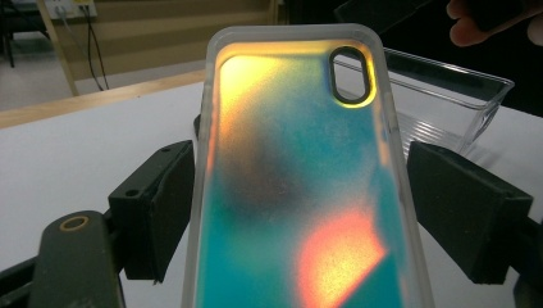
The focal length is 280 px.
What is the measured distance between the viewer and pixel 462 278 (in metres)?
0.177

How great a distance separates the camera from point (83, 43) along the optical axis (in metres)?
1.193

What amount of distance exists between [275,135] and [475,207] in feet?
0.193

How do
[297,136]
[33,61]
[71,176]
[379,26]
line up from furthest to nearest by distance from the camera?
[33,61] > [71,176] > [379,26] > [297,136]

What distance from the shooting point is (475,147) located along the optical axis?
0.303m

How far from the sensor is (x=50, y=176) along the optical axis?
23.9 centimetres

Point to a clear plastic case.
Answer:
[441,90]

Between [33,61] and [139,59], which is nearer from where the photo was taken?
[139,59]

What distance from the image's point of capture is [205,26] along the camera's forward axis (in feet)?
4.783

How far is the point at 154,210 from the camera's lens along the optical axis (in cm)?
6.7

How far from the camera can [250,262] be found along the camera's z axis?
7.6 cm

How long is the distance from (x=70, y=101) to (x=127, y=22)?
1.051m

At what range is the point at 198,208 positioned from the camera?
83 mm

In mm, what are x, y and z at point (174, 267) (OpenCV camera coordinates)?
(-62, 72, 176)

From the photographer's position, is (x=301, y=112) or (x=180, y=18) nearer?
(x=301, y=112)

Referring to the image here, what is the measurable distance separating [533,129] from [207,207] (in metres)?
0.430

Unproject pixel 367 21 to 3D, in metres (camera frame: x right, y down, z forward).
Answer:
(0.052, -0.072, 0.151)

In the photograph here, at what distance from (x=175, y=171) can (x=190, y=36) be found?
154.4 cm
